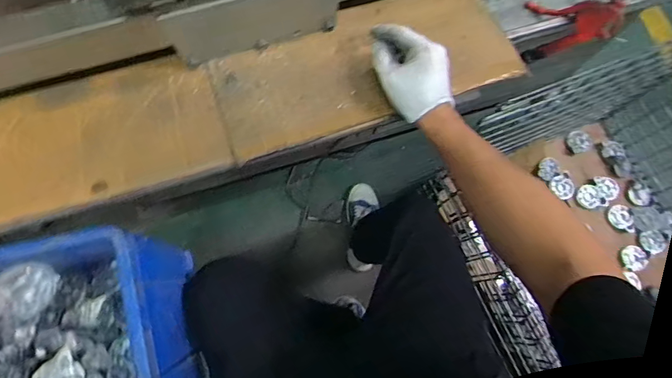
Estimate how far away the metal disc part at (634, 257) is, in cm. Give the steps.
Opposite edges: (619, 257), (648, 257)
Real span: about 8.2 cm
Span in the image = 648 - 619 = 29 px
Focal length: about 420 px
Depth = focal length * real span / span in the image = 420 * 8.2 / 29 = 118.8 cm
